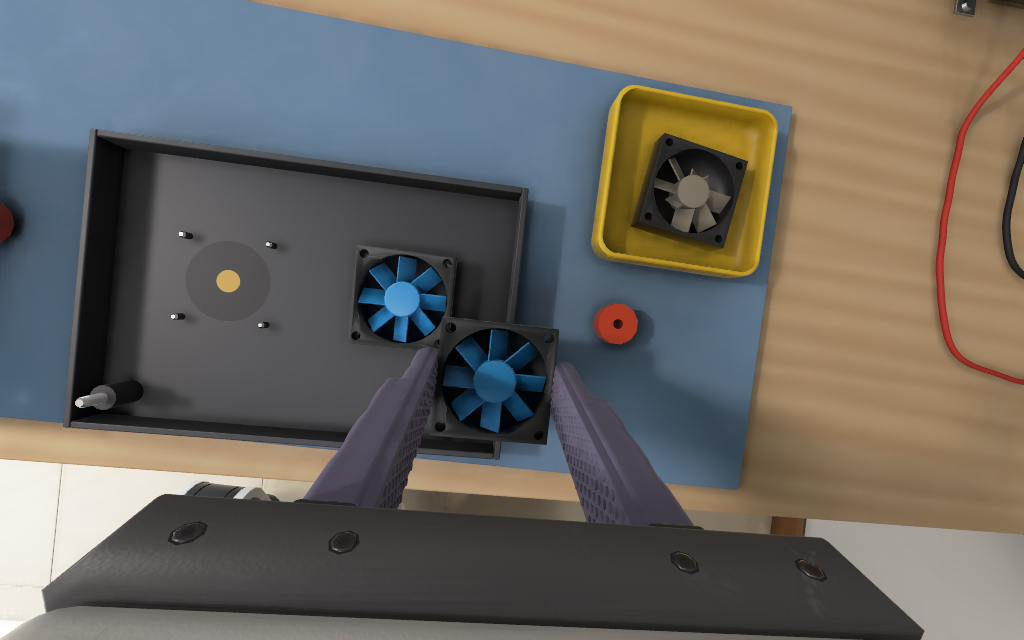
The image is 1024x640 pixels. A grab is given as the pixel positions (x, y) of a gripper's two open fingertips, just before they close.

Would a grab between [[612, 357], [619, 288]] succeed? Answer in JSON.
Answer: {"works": true}

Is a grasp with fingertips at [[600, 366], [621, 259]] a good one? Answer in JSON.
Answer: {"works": false, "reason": "blocked"}

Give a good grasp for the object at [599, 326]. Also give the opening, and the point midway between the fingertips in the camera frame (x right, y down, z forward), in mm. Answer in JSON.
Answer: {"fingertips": [[607, 356], [614, 288]], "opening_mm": 47, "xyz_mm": [68, 2, 264]}

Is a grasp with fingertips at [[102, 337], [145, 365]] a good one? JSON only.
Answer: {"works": false, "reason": "misses"}

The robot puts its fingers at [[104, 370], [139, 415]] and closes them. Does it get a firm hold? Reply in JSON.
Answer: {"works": true}

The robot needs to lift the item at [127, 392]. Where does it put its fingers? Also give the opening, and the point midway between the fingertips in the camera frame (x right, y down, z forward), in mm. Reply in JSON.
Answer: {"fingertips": [[101, 355], [142, 430]], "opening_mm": 51, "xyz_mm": [-233, 44, 229]}

